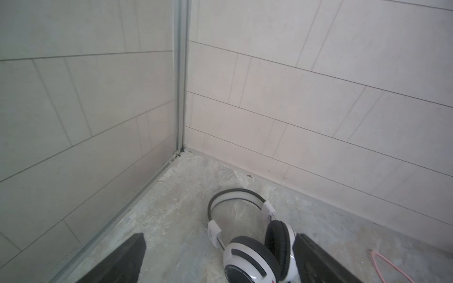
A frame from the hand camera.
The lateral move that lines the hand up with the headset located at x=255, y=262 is 6.2 centimetres to the right.
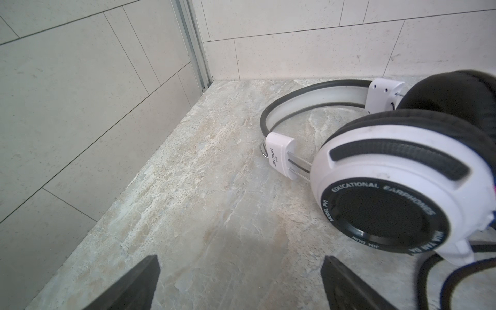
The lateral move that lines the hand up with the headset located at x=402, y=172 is 8.9 centimetres to the right.
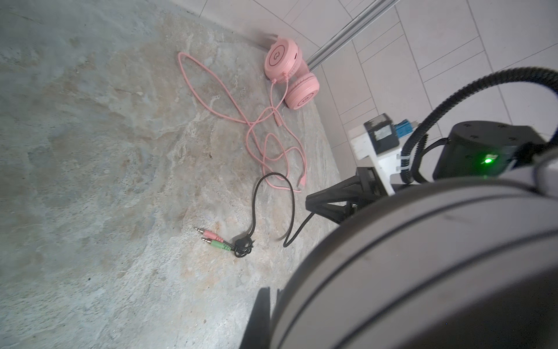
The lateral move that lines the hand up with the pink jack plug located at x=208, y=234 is 9.2 centimetres to the left.
